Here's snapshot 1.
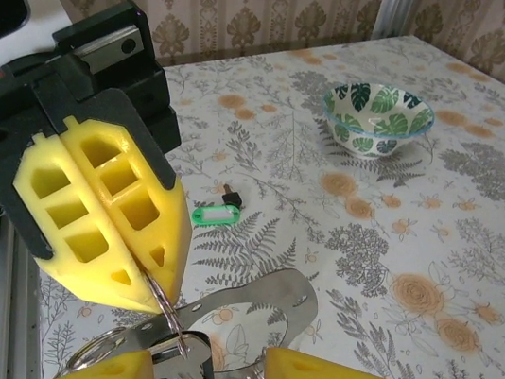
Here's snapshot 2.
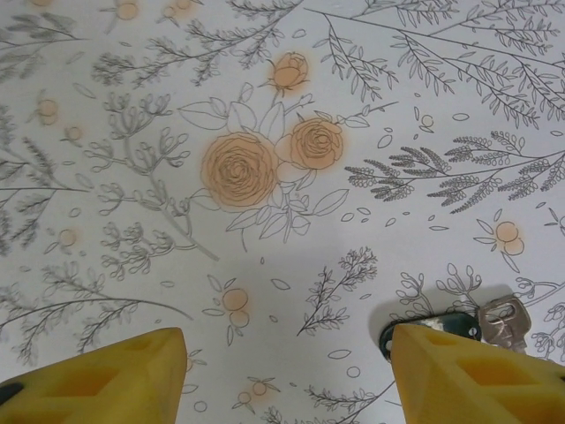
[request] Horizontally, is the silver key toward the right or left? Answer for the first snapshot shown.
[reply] Left
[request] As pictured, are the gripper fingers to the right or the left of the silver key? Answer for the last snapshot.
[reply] Left
